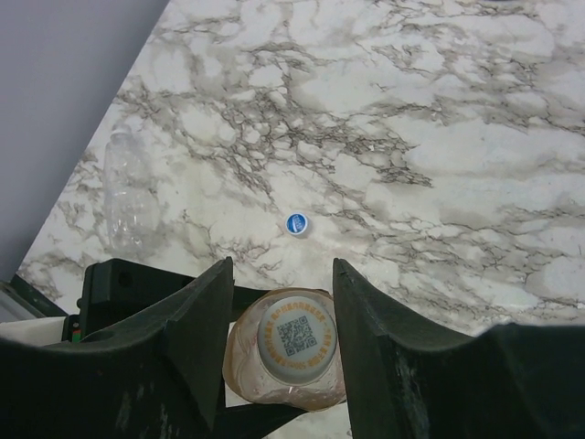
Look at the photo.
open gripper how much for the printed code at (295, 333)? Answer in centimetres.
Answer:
1.2
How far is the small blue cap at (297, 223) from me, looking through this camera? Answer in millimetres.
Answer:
451
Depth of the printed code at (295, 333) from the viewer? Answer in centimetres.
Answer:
13.0
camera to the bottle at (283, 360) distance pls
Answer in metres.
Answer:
0.127
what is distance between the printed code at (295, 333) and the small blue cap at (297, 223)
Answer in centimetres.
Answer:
32.3
